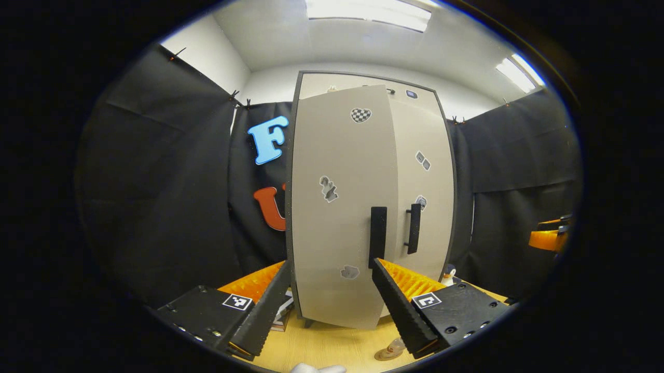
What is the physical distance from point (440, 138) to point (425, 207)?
25.1cm

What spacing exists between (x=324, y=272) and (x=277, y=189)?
2.385ft

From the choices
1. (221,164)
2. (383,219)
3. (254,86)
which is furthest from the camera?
(254,86)

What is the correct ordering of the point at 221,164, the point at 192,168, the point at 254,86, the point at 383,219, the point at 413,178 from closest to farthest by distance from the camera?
the point at 383,219, the point at 413,178, the point at 192,168, the point at 221,164, the point at 254,86

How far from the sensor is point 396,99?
0.432 metres

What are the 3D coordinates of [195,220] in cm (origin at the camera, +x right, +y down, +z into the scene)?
(-66.4, 16.6, 57.8)

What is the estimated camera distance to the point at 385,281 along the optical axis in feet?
0.360

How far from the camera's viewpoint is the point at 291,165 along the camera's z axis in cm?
39.7

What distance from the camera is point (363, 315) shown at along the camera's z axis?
34.3cm

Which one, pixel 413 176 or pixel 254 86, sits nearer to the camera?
pixel 413 176

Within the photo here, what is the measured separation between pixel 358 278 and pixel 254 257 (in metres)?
0.899

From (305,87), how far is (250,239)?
3.301 feet

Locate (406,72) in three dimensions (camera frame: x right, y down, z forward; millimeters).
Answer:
(889, -1661, 1435)

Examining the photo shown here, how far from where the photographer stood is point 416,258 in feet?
1.297

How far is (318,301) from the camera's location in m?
0.374

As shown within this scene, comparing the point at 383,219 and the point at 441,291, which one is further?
the point at 383,219

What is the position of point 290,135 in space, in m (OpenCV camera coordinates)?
(-0.117, -0.157, 0.403)

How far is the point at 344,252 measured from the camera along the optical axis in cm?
35.4

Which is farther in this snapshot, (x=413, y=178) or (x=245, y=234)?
(x=245, y=234)

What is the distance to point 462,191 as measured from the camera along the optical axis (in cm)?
101.4

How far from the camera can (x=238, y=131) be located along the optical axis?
2.989 feet

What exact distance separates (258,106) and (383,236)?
117.7 centimetres

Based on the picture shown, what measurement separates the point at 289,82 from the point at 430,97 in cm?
150.5
